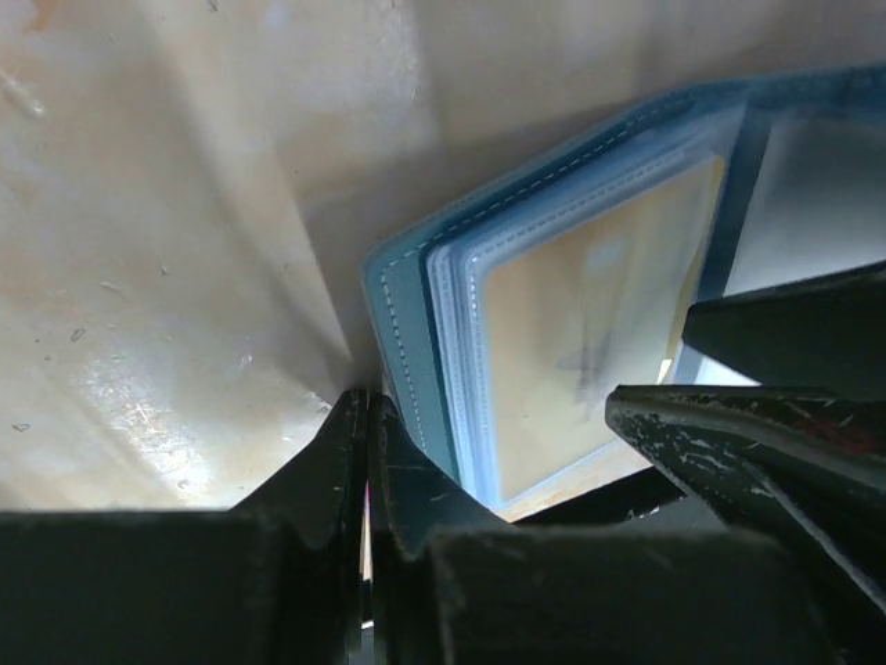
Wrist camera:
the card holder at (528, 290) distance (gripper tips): 0.050 m.
